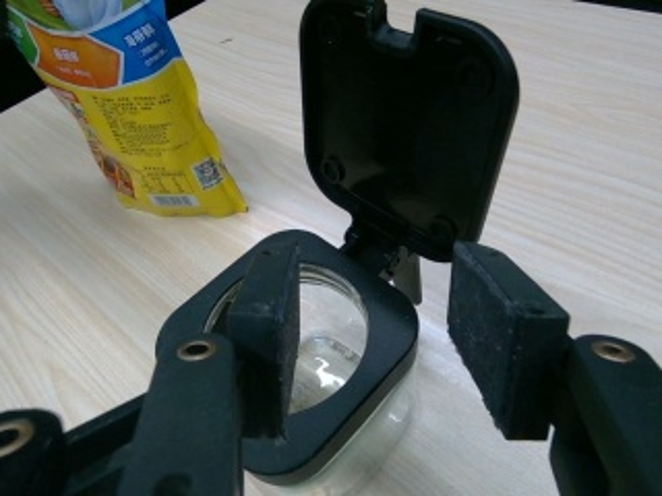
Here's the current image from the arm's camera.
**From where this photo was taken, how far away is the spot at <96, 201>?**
Approx. 339 mm.

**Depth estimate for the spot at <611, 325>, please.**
Approx. 223 mm.

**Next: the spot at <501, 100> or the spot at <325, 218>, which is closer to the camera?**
The spot at <501, 100>.

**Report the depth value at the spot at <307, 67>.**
Approx. 149 mm.

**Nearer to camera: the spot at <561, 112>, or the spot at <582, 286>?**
The spot at <582, 286>.

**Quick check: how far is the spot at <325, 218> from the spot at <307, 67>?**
Approx. 152 mm.

